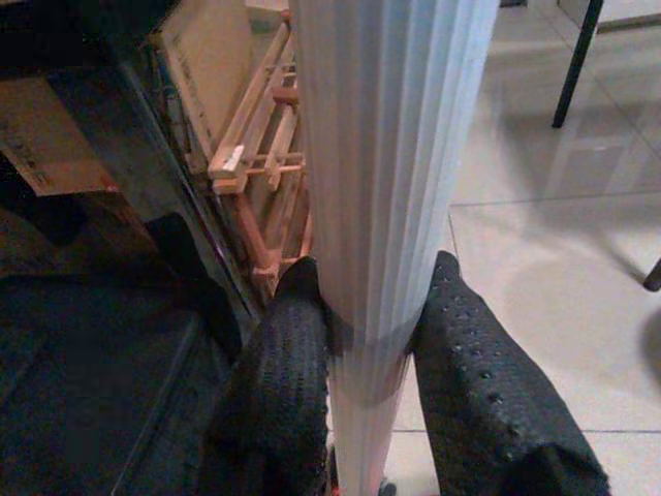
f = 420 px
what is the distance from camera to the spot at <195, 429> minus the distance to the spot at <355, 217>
Roughly 60.2 cm
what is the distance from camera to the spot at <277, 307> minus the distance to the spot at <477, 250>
Roughly -87.9 cm
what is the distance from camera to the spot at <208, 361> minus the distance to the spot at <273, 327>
Roughly 62.8 cm
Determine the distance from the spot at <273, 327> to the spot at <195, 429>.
Roughly 68.6 cm
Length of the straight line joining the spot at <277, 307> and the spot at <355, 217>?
Roughly 2.5 cm
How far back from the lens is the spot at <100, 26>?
Roughly 35.7 cm
